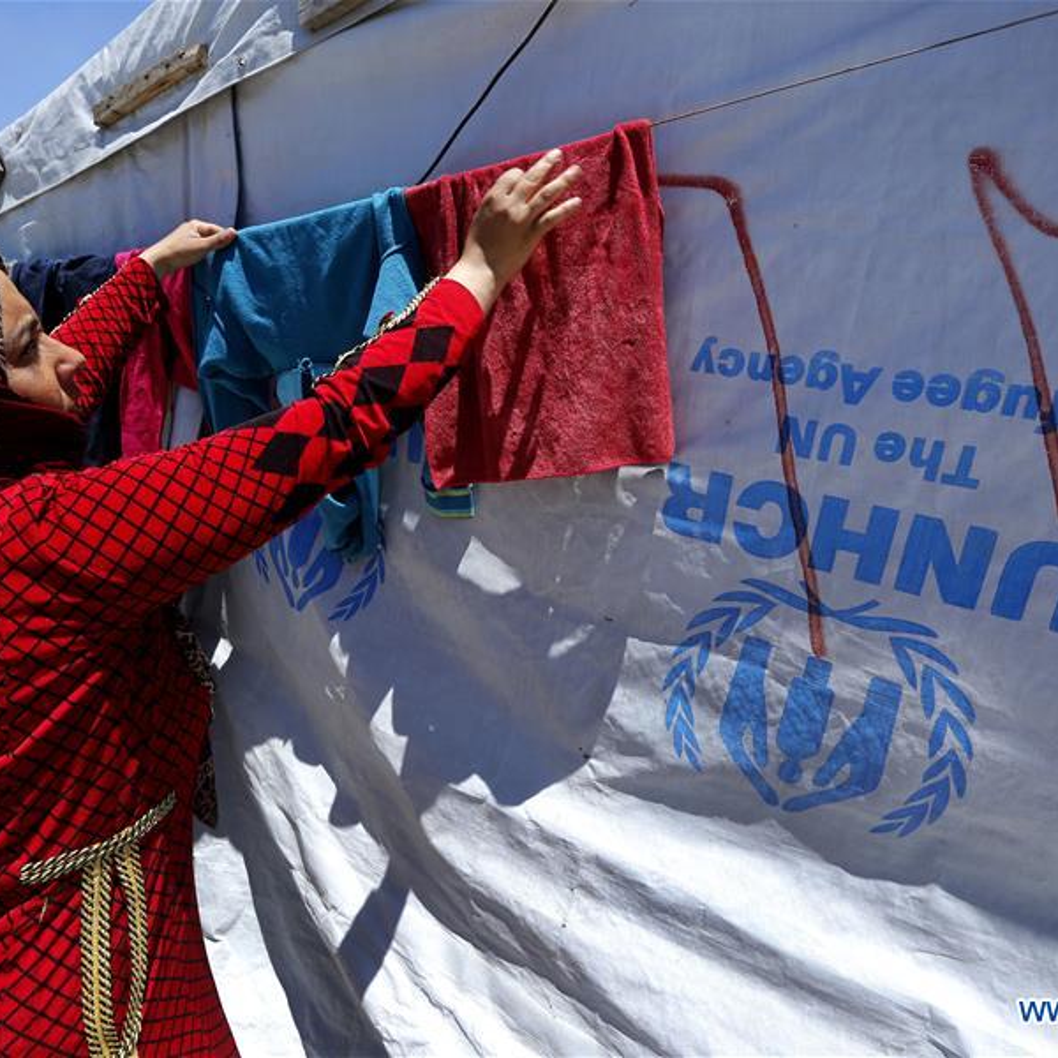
Q: Which is the more faraway one, the spot at (780, 59) or the spot at (475, 81)?
A: The spot at (475, 81)
Q: Tell me the distance between the camera and the hanging laundry at (561, 330). No need to be exact.
A: 103 centimetres
Q: What is the distance between the hanging laundry at (561, 330) and the spot at (940, 286), measured point to point? No need to be exact.
A: 38 centimetres
Q: How far is the spot at (940, 286) from me, looking through this camera? No need to be exact.
A: 86 centimetres
Q: what depth is the spot at (859, 871) at
No need to be exact.
A: 93 centimetres
Q: what's the real distance the spot at (780, 59) to the spot at (475, 81)
No need to be exact.
A: 41 centimetres
